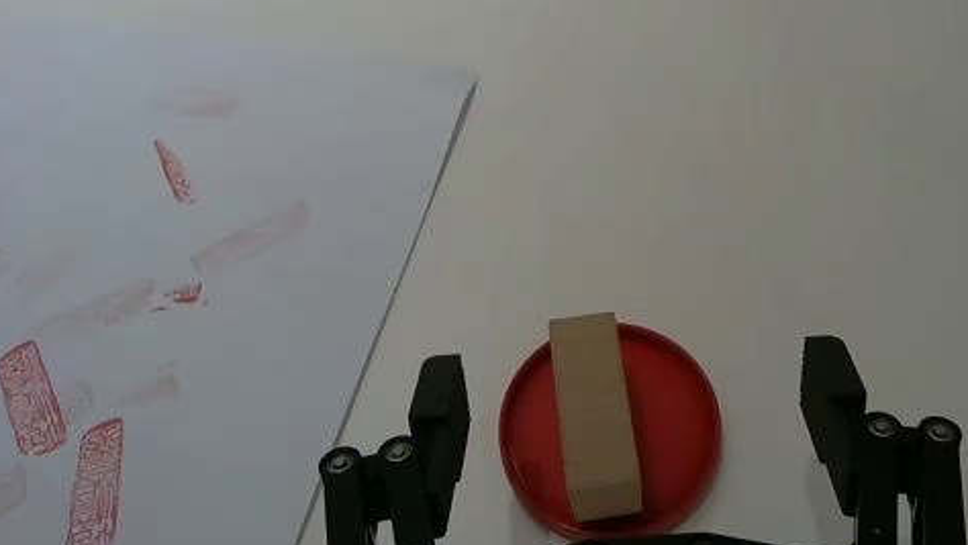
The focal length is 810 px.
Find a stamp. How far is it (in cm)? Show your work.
Position in the image: (597, 415)
Edge pixels: (580, 317), (608, 517)
Span in the image = sqrt((608 - 580)^2 + (517 - 317)^2) = 202 px
Actual span ≈ 5.0 cm
Distance from the camera = focal length * actual span / span in the image = 810 * 5.0 / 202 = 20.0 cm
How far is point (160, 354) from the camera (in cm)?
25.4
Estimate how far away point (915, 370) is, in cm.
24.9
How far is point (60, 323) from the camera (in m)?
0.26
